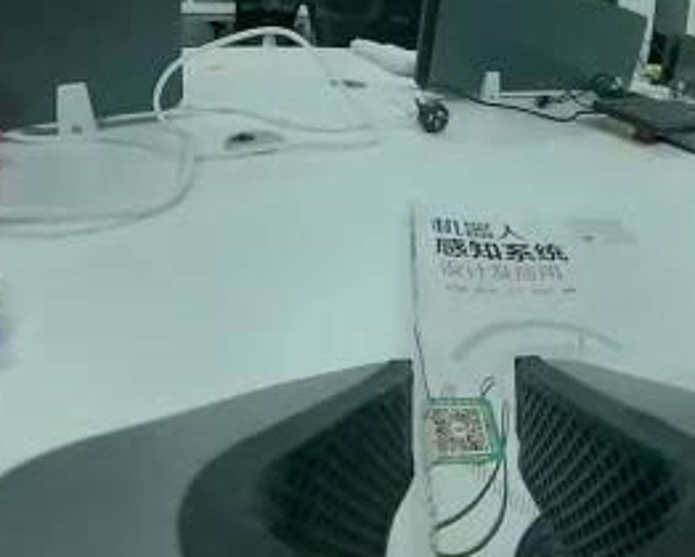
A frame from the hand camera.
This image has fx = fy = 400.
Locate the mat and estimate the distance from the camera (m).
The camera can't see the mat from here.
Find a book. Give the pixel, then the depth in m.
(497,266), 0.248 m
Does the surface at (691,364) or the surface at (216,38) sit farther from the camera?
Looks like the surface at (216,38).
